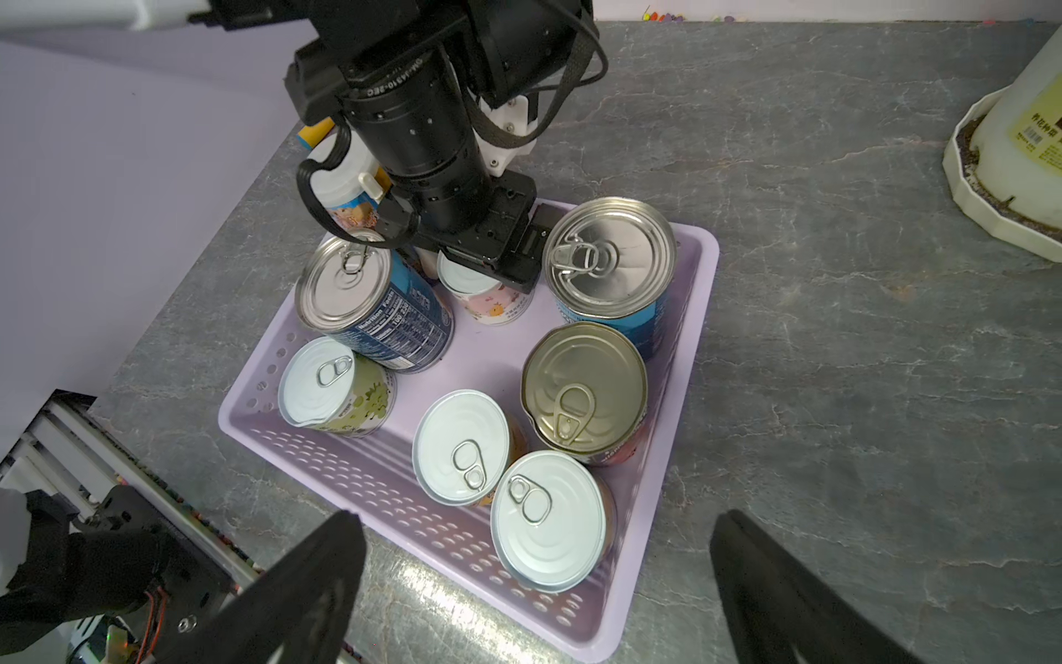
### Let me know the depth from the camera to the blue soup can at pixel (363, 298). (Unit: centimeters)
About 27.6 cm

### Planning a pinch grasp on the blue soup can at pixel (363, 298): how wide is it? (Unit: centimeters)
About 7.7 cm

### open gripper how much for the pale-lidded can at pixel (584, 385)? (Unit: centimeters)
About 7.3 cm

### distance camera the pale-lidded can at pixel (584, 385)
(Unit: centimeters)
About 21.4 cm

